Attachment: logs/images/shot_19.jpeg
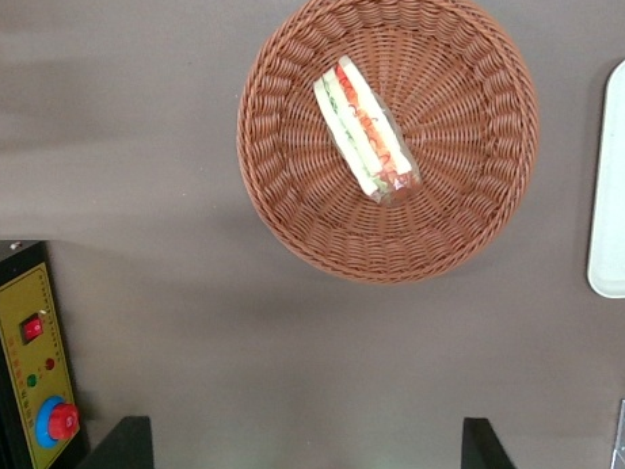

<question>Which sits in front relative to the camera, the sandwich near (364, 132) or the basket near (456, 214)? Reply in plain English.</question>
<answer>Looks like the sandwich.</answer>
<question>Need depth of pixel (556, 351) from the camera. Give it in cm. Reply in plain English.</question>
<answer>Depth: 61.4 centimetres.</answer>
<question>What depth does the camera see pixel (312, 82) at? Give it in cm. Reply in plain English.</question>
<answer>About 54.8 centimetres.</answer>
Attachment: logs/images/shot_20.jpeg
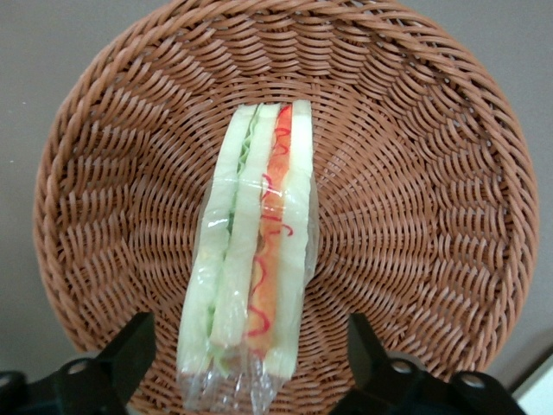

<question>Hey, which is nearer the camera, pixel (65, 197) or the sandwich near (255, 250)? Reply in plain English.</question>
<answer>The closer one is the sandwich near (255, 250).</answer>
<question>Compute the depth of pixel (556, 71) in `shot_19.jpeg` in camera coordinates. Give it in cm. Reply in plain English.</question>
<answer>The camera is 52.8 centimetres from pixel (556, 71) in `shot_19.jpeg`.</answer>
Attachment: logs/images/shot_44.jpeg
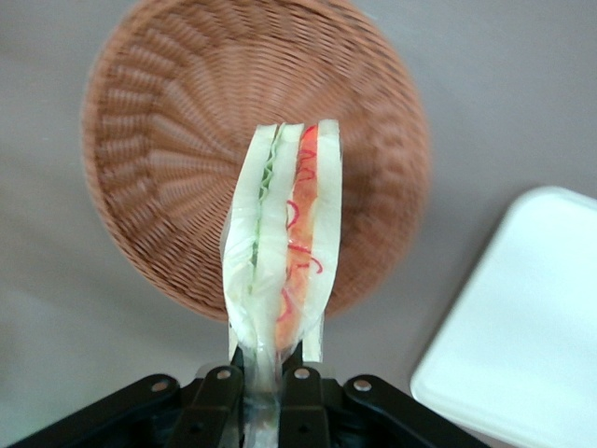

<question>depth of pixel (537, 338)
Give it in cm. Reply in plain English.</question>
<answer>It's roughly 35.9 centimetres from the lens.</answer>
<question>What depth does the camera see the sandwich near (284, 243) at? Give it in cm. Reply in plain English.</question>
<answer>The camera is 14.3 centimetres from the sandwich near (284, 243).</answer>
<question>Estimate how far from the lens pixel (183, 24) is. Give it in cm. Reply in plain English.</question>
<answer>About 28.2 centimetres from the camera.</answer>
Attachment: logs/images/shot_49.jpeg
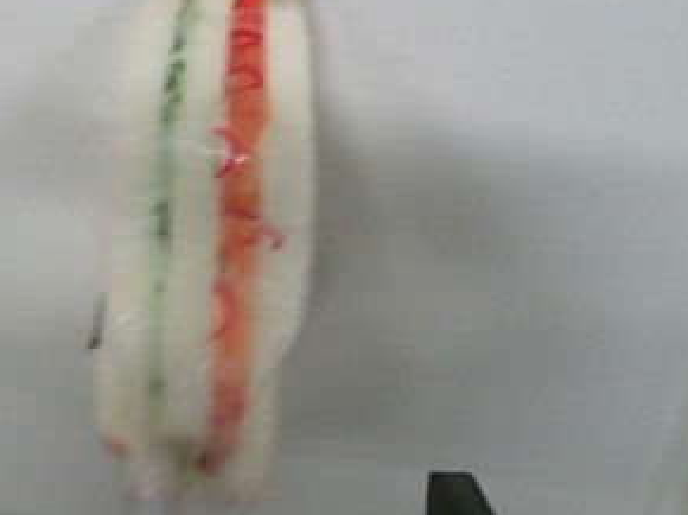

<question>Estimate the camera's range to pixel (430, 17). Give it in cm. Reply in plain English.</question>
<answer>Pixel (430, 17) sits about 27.6 centimetres away.</answer>
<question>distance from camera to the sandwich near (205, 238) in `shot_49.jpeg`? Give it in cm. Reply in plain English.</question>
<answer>About 21.8 centimetres from the camera.</answer>
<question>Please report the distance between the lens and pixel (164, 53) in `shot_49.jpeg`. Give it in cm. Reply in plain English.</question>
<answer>About 24.1 centimetres.</answer>
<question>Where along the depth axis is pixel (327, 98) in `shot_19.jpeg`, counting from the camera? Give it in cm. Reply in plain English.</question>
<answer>50.5 centimetres from the camera.</answer>
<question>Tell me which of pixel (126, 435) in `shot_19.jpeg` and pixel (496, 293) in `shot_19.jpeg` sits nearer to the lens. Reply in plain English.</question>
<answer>Should be pixel (126, 435) in `shot_19.jpeg`.</answer>
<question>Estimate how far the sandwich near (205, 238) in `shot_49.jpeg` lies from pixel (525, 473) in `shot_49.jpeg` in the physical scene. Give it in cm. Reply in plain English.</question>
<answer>Just about 16.6 centimetres.</answer>
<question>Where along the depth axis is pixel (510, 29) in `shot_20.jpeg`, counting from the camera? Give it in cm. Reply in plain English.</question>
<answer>It's about 21.6 centimetres away.</answer>
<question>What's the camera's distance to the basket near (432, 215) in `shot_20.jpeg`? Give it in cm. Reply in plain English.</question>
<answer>Somewhere near 23.1 centimetres.</answer>
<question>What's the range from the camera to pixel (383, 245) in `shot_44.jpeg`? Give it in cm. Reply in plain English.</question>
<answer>Pixel (383, 245) in `shot_44.jpeg` sits about 30.1 centimetres away.</answer>
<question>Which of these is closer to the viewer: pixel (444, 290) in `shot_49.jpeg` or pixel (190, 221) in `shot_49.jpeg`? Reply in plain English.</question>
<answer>pixel (190, 221) in `shot_49.jpeg`</answer>
